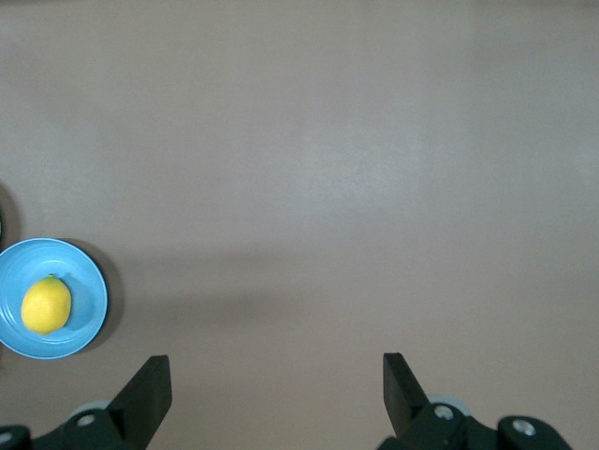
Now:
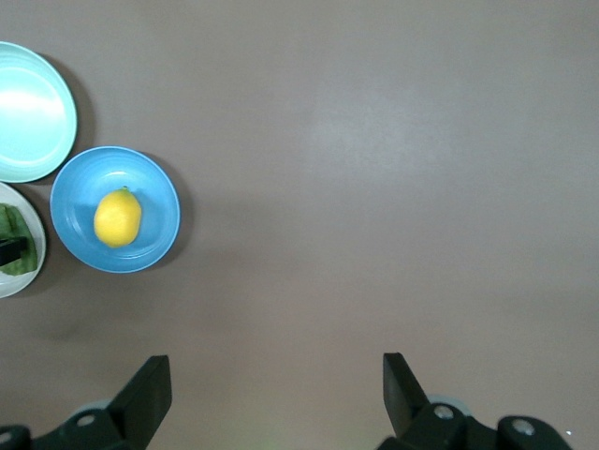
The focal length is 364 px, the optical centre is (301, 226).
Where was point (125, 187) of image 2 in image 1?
[51, 275]
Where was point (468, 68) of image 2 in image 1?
[353, 110]
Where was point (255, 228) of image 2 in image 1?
[182, 291]
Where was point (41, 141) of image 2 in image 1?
out of view
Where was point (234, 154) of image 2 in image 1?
[151, 225]
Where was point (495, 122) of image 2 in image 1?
[390, 153]
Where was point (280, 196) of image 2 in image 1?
[201, 257]
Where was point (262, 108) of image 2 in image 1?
[170, 179]
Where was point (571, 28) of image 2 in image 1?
[437, 61]
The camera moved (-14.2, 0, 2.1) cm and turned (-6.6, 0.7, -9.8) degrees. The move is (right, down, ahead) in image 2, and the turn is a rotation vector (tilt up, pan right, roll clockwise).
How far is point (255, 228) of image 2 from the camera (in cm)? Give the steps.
In image 1: (182, 291)
Lens distortion: small
Without the rotation = (182, 291) rotated by (6.6, -0.7, 9.8) degrees = (173, 227)
Shift in x = 173 - 255 = -82 px
Pixels from centre = 173 - 301 = -128 px
Depth = (focal length * move right - pixels from centre * move ahead) / shift = (364 * (-14.2) - (-128) * 2.1) / (-82) = (-5168.8 - (-268.8)) / (-82) = -4900 / (-82) = 59.8 cm
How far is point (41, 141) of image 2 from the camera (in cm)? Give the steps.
In image 1: out of view, so can't triangulate
Depth by eye ~ 55.4 cm
